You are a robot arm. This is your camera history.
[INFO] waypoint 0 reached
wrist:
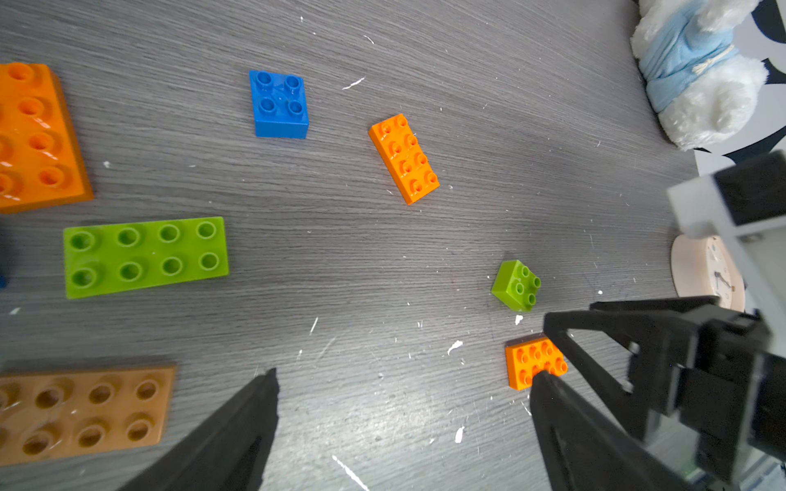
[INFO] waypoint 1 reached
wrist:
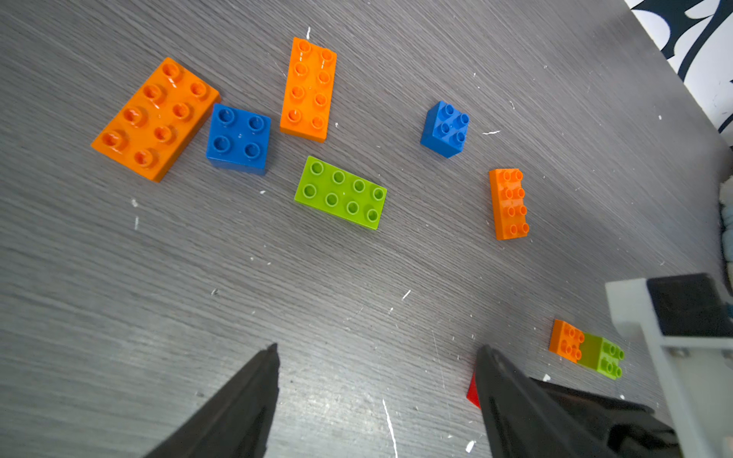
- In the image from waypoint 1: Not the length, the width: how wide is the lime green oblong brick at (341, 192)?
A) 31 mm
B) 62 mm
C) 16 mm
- A
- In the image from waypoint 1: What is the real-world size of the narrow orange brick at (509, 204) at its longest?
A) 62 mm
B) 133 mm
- A
